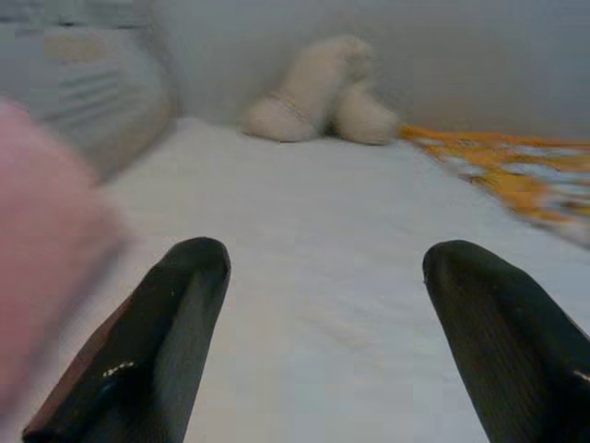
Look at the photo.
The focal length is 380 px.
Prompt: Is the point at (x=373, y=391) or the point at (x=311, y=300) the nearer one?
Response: The point at (x=373, y=391) is closer.

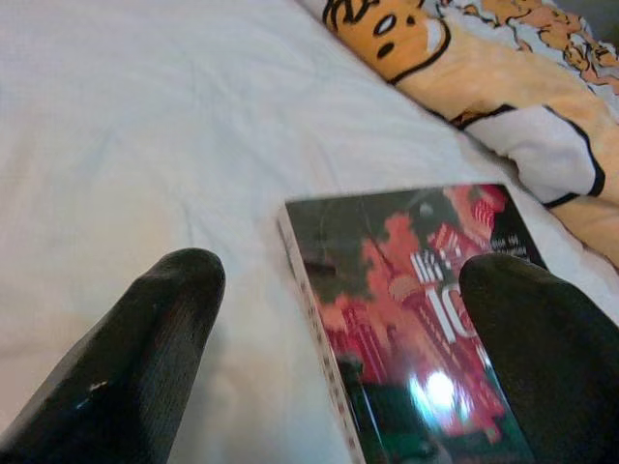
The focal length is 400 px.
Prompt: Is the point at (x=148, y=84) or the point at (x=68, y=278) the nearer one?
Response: The point at (x=68, y=278) is closer.

